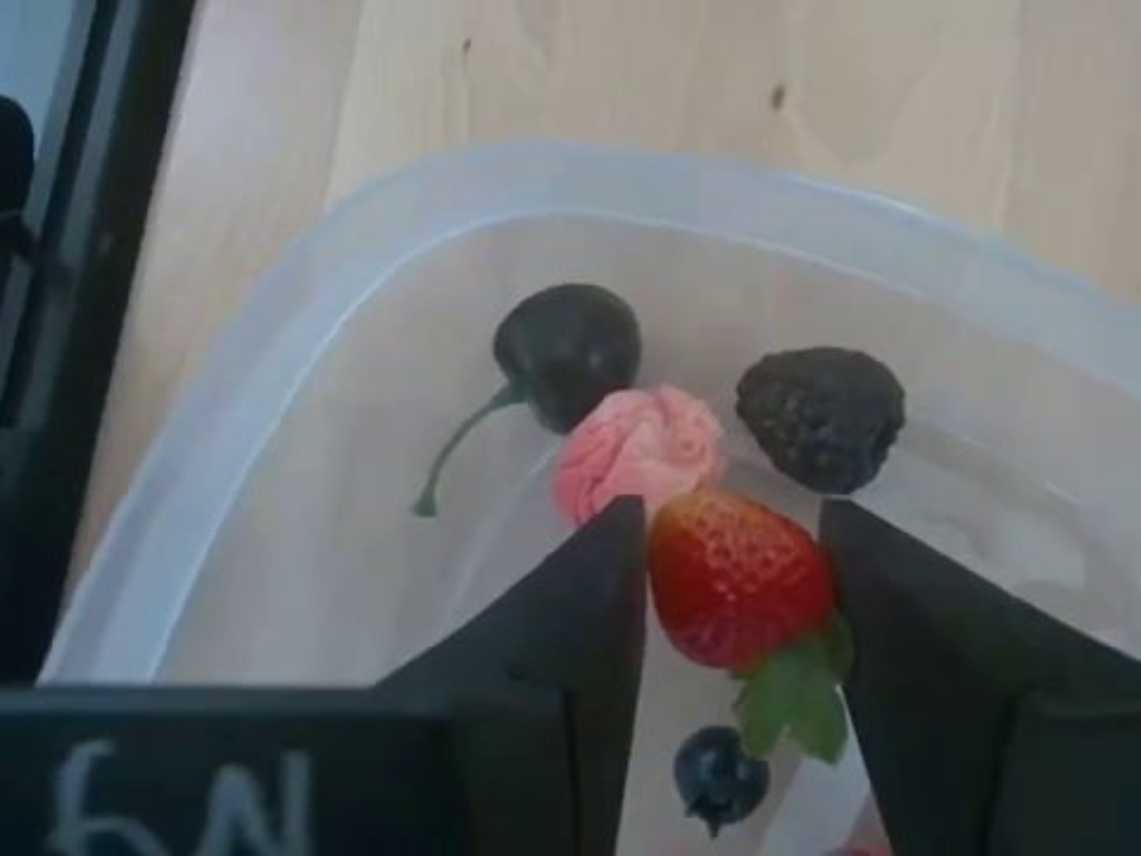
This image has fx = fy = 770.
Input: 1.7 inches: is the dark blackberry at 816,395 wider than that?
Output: no
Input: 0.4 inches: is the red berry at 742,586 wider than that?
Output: yes
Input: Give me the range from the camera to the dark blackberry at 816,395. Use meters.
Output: roughly 0.118 meters
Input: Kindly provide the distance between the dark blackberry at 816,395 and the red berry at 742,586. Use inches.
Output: roughly 1.4 inches
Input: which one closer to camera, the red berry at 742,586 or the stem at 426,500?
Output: the red berry
